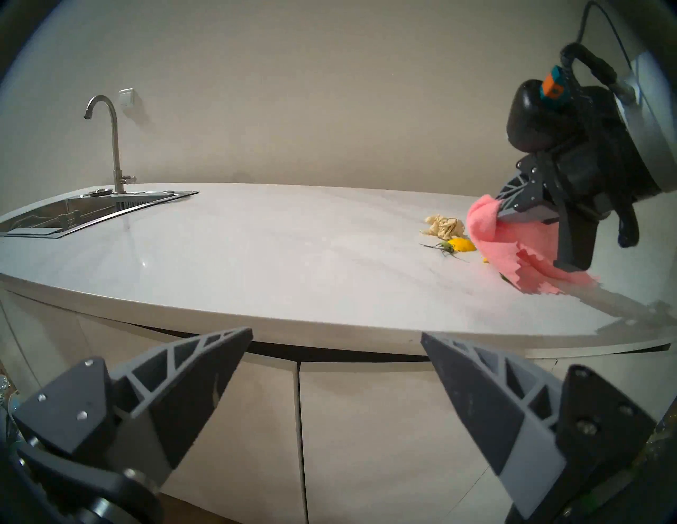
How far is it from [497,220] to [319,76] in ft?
3.168

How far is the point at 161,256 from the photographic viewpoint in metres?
0.256

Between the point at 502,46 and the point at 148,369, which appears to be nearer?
the point at 148,369

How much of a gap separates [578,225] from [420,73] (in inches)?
41.07

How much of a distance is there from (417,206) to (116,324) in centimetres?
62.4

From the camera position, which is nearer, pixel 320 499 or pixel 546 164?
pixel 546 164

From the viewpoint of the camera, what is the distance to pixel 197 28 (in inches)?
31.93

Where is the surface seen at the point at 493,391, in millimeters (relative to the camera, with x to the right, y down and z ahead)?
(44, 37, 65)

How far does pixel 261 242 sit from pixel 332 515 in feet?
0.982

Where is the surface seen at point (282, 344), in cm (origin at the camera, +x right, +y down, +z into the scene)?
(-3.6, 5.8, 17.3)

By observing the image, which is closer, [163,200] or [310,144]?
[163,200]

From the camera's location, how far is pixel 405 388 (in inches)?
6.44

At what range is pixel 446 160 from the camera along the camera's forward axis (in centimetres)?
103.2

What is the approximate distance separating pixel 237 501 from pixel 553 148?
39.7cm

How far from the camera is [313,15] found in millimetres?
814

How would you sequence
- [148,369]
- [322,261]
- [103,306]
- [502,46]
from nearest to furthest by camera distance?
1. [148,369]
2. [103,306]
3. [322,261]
4. [502,46]

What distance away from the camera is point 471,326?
0.171 m

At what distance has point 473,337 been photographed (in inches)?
6.44

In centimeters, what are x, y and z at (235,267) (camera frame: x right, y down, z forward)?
(-9.6, 0.6, 24.2)

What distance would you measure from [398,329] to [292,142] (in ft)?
3.302

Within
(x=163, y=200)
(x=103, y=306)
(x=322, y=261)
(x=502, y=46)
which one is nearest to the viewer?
(x=103, y=306)

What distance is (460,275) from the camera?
0.253 meters

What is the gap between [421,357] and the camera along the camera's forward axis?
169 mm
